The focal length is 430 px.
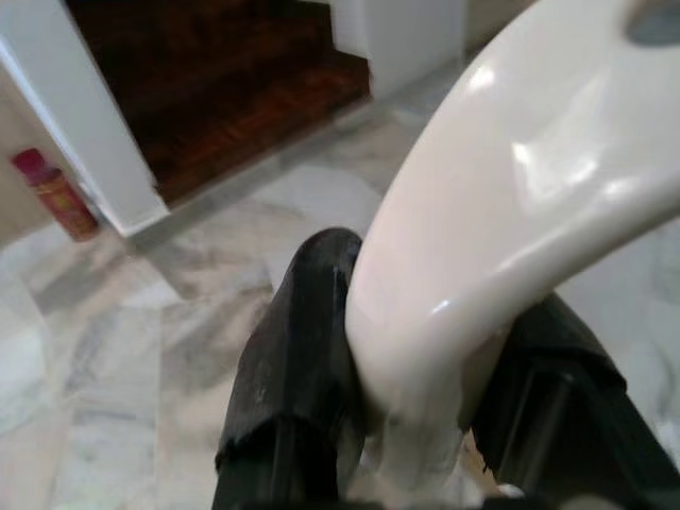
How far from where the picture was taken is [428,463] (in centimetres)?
7.2

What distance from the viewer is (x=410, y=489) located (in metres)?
0.076

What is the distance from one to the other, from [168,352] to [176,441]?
242 mm

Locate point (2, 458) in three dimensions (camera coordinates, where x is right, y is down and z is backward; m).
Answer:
(-0.753, 0.471, -0.953)

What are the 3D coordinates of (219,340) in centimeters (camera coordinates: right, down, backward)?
(-31.2, 23.9, -110.2)

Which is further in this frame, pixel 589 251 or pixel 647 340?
pixel 647 340

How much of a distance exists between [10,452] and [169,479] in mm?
398

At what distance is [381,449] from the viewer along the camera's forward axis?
69mm

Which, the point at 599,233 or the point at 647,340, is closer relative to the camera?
the point at 599,233

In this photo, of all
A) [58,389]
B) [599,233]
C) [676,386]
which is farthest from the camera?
[58,389]

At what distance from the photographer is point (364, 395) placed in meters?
0.062

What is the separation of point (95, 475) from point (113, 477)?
0.043m

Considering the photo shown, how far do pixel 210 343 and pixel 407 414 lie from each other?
111.3 cm

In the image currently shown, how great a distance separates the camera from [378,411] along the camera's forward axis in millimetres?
63

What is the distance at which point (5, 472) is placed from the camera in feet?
3.059

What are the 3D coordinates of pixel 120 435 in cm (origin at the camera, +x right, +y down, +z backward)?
(-49.4, 42.1, -95.5)

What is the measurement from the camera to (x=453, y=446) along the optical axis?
0.073 meters

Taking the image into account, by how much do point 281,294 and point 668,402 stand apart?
3.567 ft

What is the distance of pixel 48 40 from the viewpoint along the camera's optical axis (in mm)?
969

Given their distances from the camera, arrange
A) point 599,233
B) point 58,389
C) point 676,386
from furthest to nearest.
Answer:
point 58,389
point 676,386
point 599,233

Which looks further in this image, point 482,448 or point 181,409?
point 181,409

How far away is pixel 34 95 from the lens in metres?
1.013

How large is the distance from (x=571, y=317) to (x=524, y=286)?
0.058 ft
